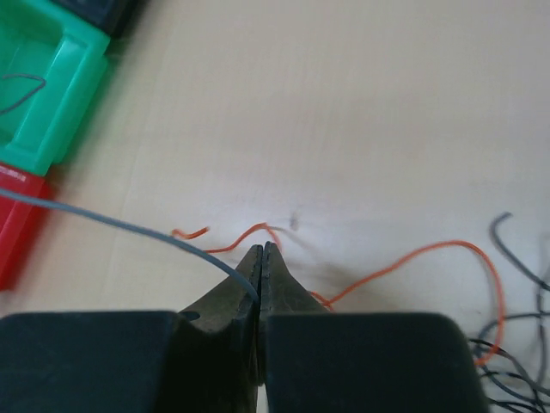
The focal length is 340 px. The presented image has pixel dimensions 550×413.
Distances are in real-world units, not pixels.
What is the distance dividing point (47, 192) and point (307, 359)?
0.33 m

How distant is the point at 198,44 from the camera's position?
0.26m

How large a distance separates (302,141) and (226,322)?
0.515 ft

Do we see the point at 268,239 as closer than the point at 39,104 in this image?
Yes

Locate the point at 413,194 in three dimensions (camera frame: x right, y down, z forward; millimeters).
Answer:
(73, -8, 180)

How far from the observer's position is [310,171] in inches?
8.03

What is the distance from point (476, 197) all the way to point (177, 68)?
225 mm

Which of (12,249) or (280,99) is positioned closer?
(280,99)

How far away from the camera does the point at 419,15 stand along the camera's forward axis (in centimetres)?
19.9

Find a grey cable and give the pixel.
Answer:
[130, 227]

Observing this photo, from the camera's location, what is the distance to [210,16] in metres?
0.26

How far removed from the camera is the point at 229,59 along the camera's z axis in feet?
0.80

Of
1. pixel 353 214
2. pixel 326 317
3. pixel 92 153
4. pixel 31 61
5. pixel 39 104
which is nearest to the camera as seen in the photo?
pixel 326 317

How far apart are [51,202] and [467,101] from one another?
1.009ft

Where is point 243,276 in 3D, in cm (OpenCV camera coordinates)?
(-1.0, 2.1, 10.4)

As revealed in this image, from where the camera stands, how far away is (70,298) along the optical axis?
0.831ft

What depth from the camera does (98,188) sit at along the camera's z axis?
0.873 ft

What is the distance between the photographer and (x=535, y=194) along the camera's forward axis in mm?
159
